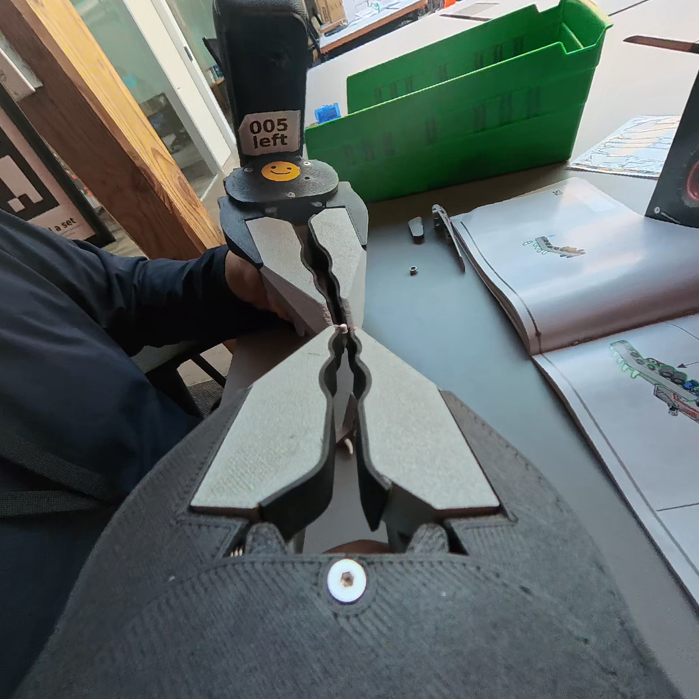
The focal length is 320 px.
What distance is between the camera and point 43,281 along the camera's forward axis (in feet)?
0.96

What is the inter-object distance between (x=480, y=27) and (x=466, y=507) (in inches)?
22.90

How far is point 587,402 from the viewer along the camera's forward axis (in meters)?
0.17

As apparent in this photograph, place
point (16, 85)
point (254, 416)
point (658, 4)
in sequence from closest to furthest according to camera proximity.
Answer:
point (254, 416) < point (658, 4) < point (16, 85)

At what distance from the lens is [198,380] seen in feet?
4.99

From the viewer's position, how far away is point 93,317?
0.34 meters

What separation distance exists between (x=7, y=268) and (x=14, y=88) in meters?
0.69

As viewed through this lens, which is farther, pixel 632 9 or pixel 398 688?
pixel 632 9

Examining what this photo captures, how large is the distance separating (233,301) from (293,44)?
0.645 feet

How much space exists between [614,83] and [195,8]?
6.46 metres

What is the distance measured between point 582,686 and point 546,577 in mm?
15

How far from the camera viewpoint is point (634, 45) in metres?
0.49

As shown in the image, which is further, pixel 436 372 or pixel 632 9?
pixel 632 9

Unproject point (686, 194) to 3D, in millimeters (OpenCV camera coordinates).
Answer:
(221, -101, 218)

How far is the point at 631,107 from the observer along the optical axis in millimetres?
376

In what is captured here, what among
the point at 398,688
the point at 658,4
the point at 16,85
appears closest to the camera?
the point at 398,688

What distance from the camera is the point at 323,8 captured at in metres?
3.97

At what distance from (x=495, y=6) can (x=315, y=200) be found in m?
1.37

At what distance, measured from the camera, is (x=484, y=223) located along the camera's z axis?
1.006 ft

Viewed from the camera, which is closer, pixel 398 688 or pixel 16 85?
pixel 398 688

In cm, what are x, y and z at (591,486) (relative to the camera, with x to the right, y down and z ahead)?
(11.7, 6.6, 15.5)

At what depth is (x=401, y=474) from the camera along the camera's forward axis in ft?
0.23

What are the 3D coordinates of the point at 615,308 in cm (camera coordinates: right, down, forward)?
(16.1, -2.5, 19.9)
